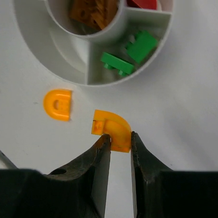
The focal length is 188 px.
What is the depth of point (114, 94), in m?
0.282
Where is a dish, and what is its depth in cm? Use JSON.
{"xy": [38, 50], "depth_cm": 19.2}
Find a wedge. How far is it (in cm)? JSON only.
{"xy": [63, 105], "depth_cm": 28.5}
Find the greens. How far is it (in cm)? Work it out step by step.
Pixel: (133, 50)
Endpoints: (130, 56), (150, 34)
Size in pixels = sqrt((150 - 130)^2 + (56 - 34)^2) = 30 px
Physical size ≈ 3.2 cm
Depth = focal length * physical size / size in pixels = 188 * 3.2 / 30 = 20.1 cm
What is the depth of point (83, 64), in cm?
25.3
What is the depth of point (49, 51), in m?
0.212
